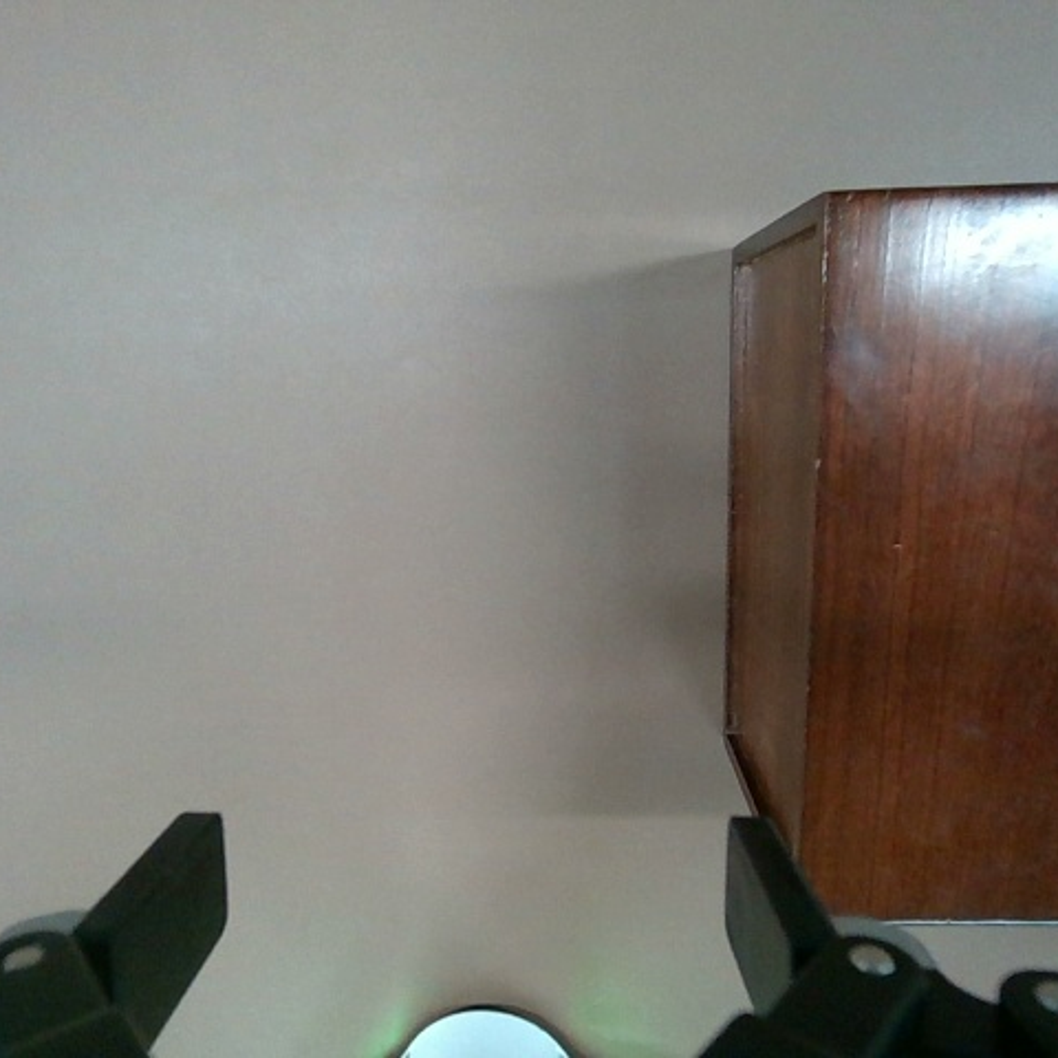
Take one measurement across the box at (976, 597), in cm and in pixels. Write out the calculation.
Real size ≈ 33.9 cm
Endpoints: (976, 188), (976, 918)
Size in the image = 918 − 188 = 730 px
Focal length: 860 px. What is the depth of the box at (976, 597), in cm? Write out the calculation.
Distance = focal length × real size ÷ size in the image = 860 × 33.9 ÷ 730 = 39.9 cm
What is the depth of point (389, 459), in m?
0.60
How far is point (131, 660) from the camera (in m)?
0.64
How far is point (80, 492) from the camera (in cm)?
61.4
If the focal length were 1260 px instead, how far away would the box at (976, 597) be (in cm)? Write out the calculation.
Distance = focal length × real size ÷ size in the image = 1260 × 33.9 ÷ 730 = 58.5 cm
